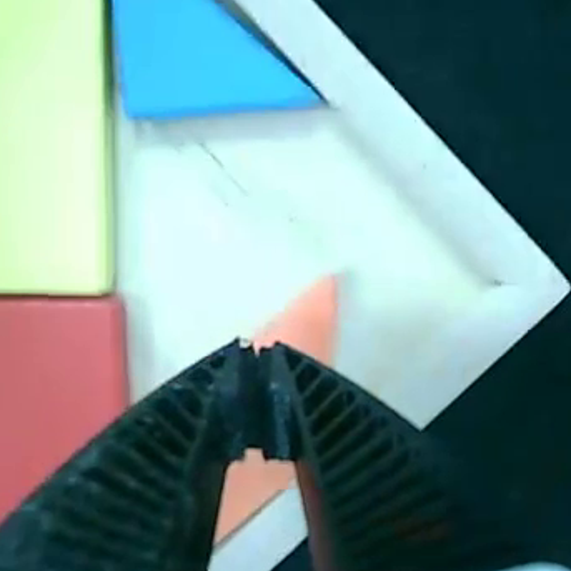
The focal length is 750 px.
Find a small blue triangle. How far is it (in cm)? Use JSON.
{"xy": [190, 60], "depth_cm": 13.8}
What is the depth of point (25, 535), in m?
0.087
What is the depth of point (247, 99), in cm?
13.9
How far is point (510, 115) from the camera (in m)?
0.150
